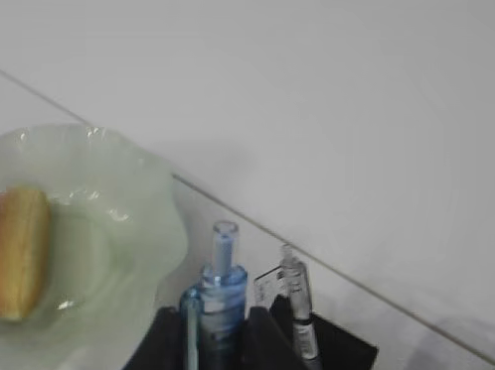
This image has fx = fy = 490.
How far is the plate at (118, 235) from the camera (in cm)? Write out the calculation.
Real size ≈ 20.4 cm
Edge pixels: (14, 131), (67, 356)
Size in pixels = √((67 - 14)² + (356 - 131)²) = 231 px
Distance = focal length × real size / size in pixels = 490 × 20.4 / 231 = 43.3 cm
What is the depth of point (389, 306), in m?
0.43
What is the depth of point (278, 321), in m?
0.32
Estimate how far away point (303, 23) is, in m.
0.60
